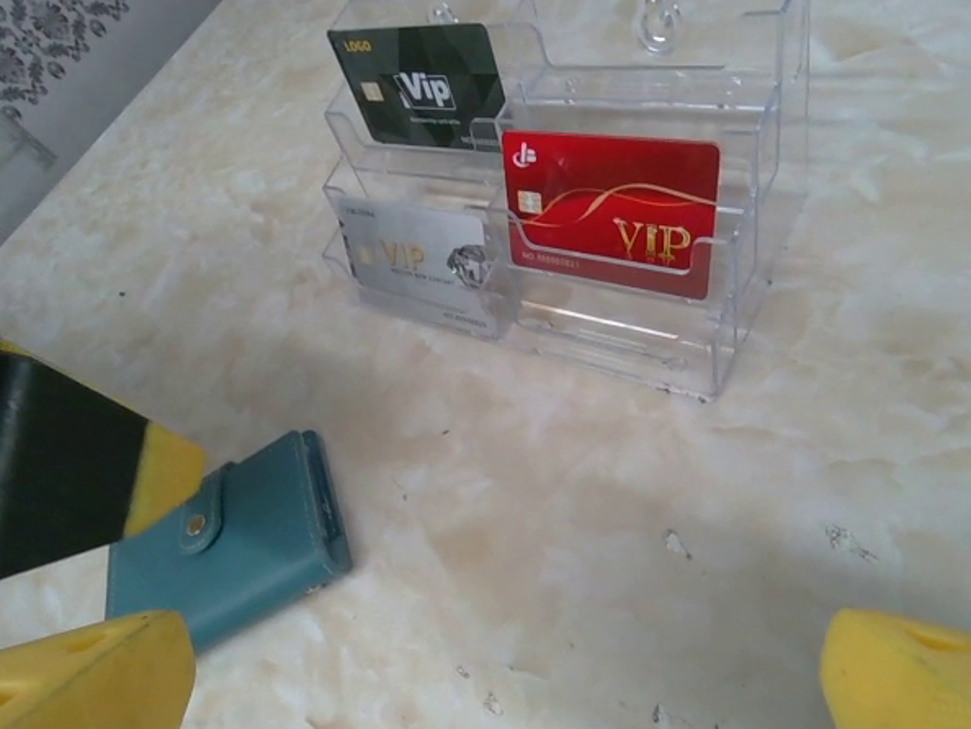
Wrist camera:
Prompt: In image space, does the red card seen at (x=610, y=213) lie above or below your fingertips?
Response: above

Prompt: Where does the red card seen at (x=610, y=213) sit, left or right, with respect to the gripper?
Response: right

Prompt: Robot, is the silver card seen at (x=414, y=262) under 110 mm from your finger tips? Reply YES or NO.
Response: NO

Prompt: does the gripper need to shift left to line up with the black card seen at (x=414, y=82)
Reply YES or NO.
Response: YES

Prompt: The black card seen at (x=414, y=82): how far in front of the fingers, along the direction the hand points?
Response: about 0.239 m

